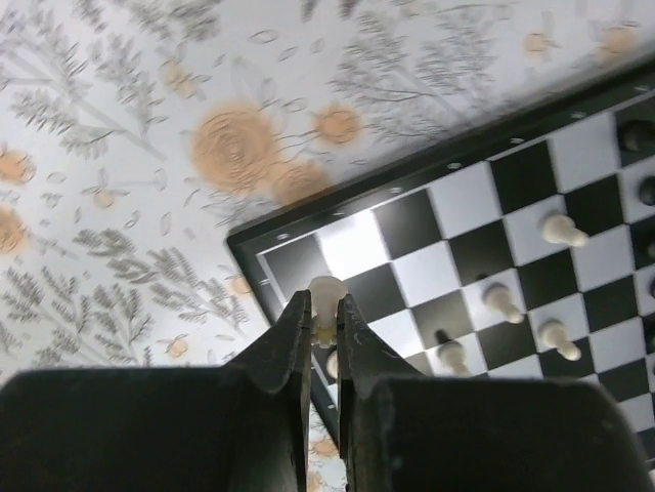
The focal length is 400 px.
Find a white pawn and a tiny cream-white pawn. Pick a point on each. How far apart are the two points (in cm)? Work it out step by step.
White pawn: pixel (496, 299), depth ≈ 22.2 cm
Tiny cream-white pawn: pixel (554, 332), depth ≈ 23.1 cm
Difference across the image ≈ 4.3 cm
Depth difference = 23.1 − 22.2 = 0.9 cm
Straight-line distance = √(difference across the image² + depth difference²) = √(4.3² + 0.9²) = 4.4 cm
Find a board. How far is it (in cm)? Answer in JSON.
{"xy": [435, 230], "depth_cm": 21.3}
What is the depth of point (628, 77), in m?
0.191
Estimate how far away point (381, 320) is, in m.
0.231
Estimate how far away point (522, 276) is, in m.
0.225
